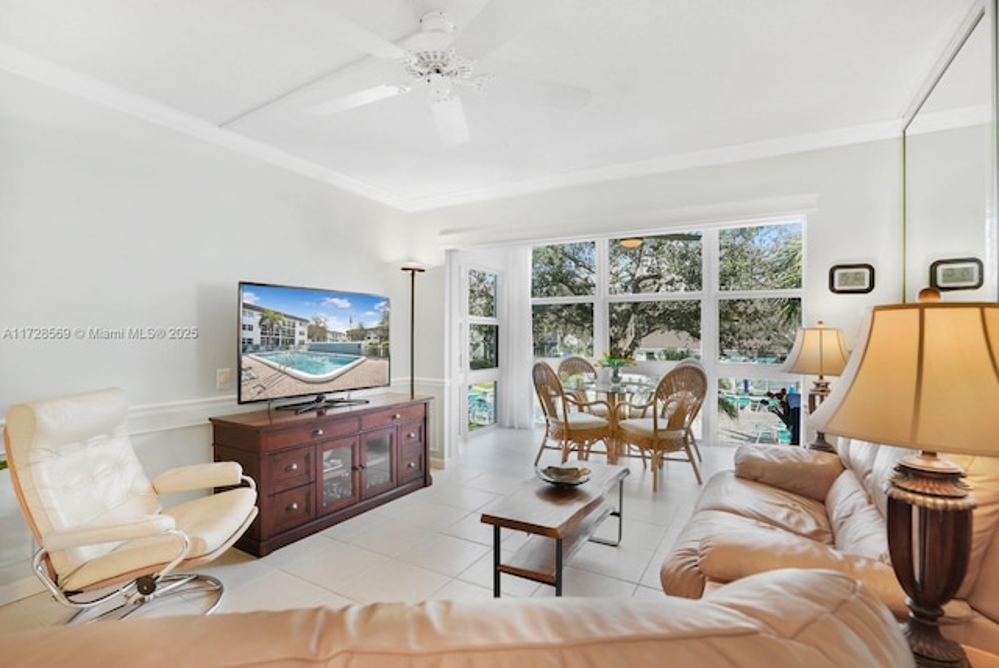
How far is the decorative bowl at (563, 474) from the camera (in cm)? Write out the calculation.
Edge pixels: (536, 473), (590, 475)
Actual size ≈ 29.1 cm
Size in the image = √((590 − 536)² + (475 − 473)²) = 54 px
Focal length ≈ 470 px
Distance = focal length × actual size ÷ size in the image = 470 × 29.1 ÷ 54 = 253.3 cm
